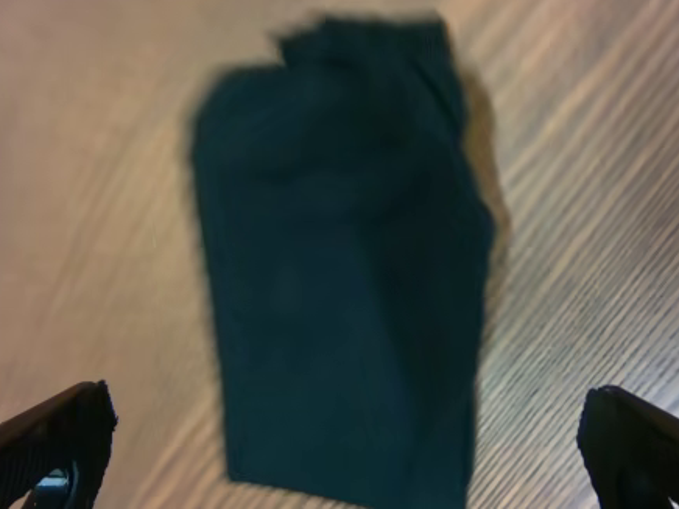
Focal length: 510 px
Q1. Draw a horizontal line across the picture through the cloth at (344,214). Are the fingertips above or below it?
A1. below

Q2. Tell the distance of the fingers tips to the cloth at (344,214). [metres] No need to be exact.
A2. 0.15m

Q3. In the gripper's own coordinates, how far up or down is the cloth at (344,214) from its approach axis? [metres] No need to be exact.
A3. down: 0.02m

